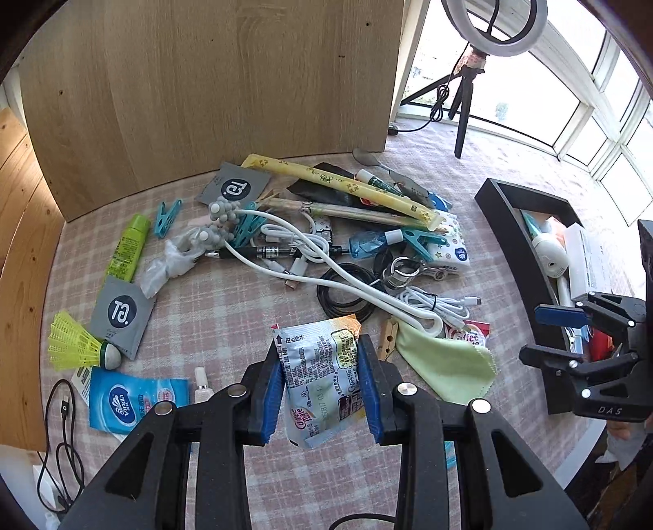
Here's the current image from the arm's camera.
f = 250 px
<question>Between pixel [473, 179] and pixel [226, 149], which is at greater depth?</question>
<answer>Pixel [473, 179] is deeper.</answer>
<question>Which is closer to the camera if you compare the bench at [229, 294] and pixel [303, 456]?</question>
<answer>That's pixel [303, 456].</answer>
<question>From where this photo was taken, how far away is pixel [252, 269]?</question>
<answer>It's 250 mm away.</answer>
